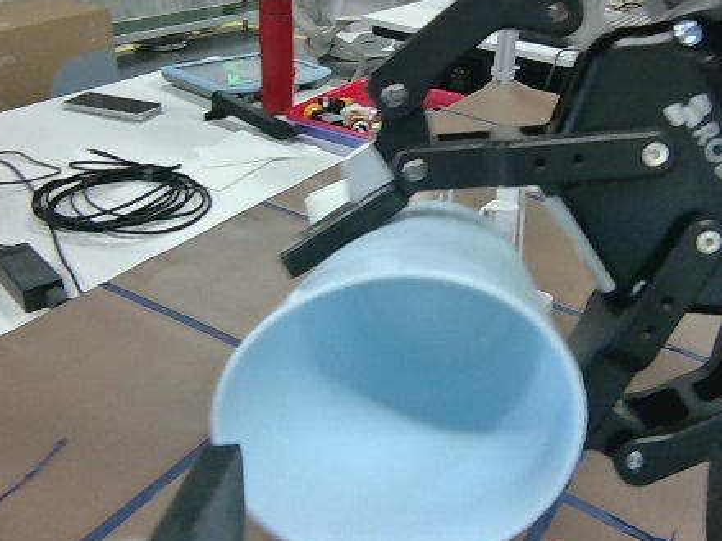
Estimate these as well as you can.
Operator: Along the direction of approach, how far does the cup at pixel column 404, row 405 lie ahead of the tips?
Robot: about 50 millimetres
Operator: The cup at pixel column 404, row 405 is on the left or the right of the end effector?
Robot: left
